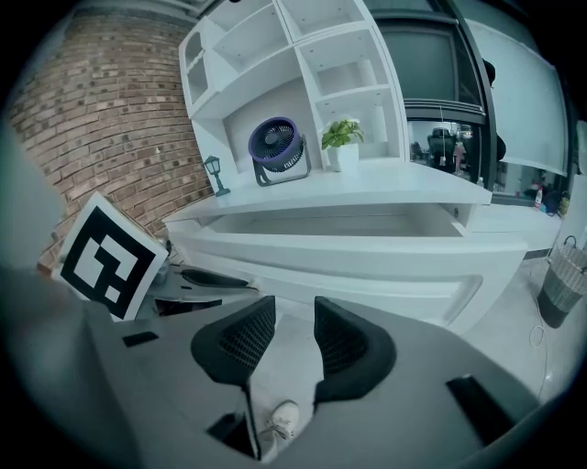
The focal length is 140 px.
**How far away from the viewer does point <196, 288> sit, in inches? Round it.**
I'd estimate 4 inches.

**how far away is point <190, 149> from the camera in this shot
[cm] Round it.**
Roughly 73 centimeters.

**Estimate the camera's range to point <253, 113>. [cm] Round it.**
72 centimeters or so.

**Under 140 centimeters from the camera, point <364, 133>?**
Yes.

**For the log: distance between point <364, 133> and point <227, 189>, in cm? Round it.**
Approximately 74 centimeters.

